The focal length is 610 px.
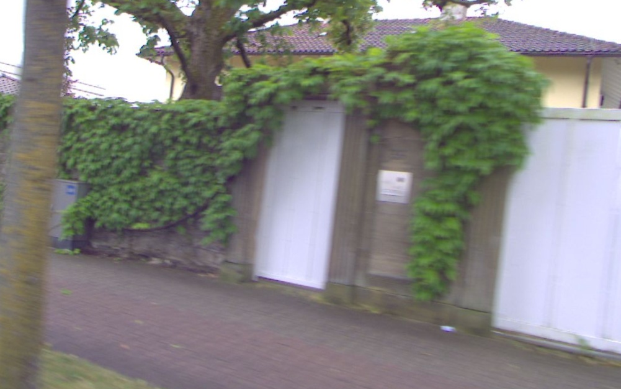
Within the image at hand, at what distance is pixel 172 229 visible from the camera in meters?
8.20

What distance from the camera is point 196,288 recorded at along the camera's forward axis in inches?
266

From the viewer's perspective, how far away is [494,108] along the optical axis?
6051 mm

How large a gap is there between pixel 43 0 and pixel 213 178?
16.7 feet

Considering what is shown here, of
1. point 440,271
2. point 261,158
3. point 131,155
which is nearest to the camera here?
point 440,271

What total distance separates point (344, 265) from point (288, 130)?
71.7 inches

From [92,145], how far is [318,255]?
3794mm

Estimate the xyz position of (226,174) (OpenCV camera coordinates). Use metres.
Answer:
(-1.06, -0.24, 7.54)

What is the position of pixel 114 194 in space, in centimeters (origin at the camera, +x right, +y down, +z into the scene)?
(-279, 0, 849)

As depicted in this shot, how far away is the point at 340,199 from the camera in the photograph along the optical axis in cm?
688

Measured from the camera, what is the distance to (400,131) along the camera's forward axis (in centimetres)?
677

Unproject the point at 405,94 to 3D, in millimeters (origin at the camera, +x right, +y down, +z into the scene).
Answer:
(980, -1008, 6554)

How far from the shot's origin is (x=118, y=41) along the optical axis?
49.3ft

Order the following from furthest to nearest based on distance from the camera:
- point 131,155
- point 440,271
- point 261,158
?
point 131,155 > point 261,158 > point 440,271

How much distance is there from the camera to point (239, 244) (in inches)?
293

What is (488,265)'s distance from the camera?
244 inches

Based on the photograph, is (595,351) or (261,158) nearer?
(595,351)

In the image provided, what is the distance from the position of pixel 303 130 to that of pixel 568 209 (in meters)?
3.01

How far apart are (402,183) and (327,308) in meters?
1.51

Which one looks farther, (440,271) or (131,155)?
(131,155)

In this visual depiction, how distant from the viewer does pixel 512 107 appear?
5.97 m

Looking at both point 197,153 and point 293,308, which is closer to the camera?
point 293,308

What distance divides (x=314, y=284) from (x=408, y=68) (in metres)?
2.61
